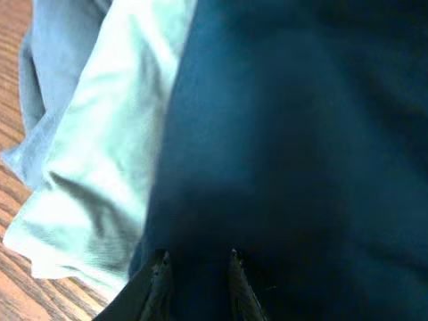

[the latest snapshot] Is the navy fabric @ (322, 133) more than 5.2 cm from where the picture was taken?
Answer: yes
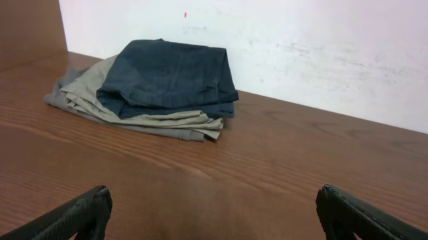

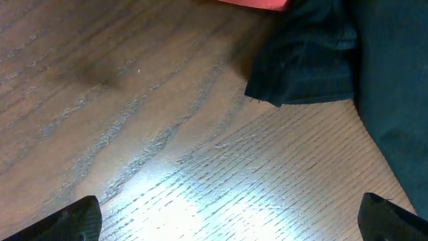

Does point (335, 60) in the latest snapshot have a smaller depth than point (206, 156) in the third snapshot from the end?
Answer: no
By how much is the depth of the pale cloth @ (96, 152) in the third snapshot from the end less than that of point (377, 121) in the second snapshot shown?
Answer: 47.6 cm
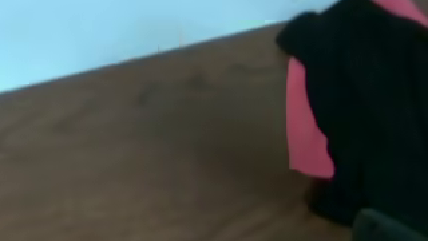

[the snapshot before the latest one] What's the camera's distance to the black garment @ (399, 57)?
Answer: around 14.6 cm
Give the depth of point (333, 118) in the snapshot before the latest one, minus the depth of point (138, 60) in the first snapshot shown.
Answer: 6.6 cm
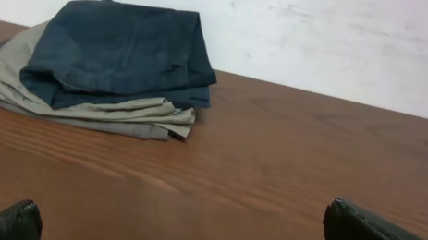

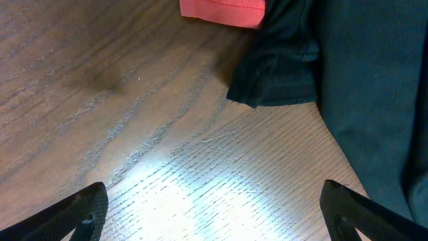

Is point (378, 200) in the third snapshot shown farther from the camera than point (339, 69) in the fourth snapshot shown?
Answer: no
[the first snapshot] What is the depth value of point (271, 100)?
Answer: around 11.8 cm
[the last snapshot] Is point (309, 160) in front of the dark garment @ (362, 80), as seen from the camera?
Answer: no
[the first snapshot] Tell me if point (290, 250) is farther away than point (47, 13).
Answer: no
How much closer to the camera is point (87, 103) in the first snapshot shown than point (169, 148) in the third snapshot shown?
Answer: 5.7 cm
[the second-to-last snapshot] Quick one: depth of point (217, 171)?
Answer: around 36.3 cm
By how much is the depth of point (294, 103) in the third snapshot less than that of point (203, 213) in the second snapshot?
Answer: 10.8 cm
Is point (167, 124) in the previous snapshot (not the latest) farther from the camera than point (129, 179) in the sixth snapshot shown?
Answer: yes
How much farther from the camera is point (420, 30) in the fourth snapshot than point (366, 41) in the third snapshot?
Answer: 55.9 cm
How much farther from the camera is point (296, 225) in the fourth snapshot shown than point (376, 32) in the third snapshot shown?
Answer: 42.8 cm
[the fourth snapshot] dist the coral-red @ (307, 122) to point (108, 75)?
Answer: around 32.3 cm
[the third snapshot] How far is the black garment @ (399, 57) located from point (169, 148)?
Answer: around 14.7 cm
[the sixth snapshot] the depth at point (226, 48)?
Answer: around 15.8 cm
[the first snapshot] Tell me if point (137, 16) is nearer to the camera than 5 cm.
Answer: no
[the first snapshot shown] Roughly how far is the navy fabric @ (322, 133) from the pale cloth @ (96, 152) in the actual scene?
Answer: around 8.8 cm
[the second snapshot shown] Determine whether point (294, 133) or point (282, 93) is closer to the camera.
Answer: point (294, 133)
